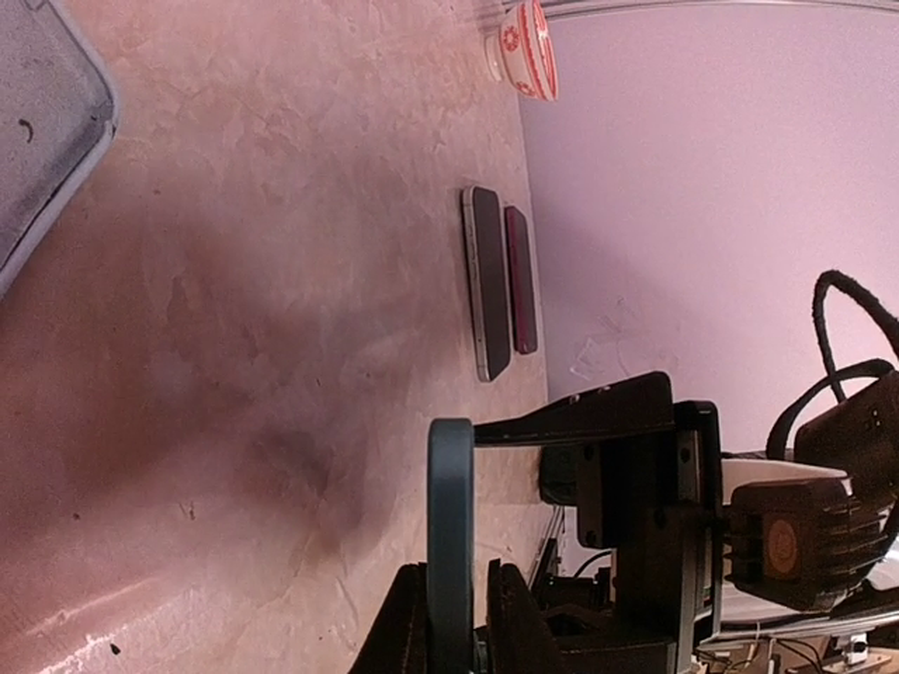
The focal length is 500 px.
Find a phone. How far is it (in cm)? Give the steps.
Pixel: (482, 214)
Edge pixels: (480, 187), (496, 376)
Span in pixels = sqrt((496 - 480)^2 + (376 - 187)^2) = 190 px
Physical span: about 14.6 cm
Distance = focal length * physical span / span in pixels = 500 * 14.6 / 190 = 38.4 cm
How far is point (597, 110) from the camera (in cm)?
62.7
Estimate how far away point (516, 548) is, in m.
0.46
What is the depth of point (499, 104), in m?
0.48
